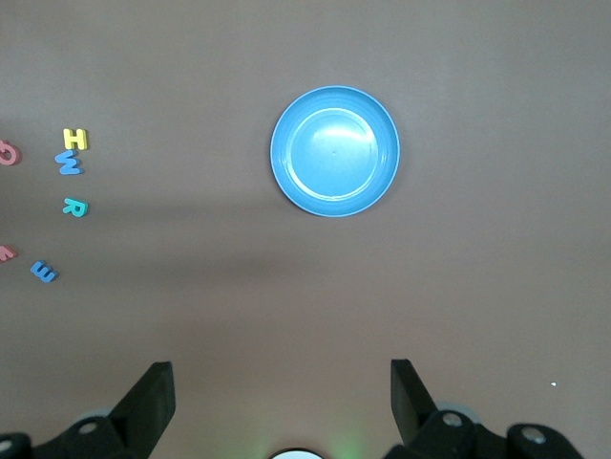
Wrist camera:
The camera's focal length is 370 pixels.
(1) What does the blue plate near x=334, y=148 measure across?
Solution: 0.198 m.
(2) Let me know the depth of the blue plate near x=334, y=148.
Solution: 0.580 m.
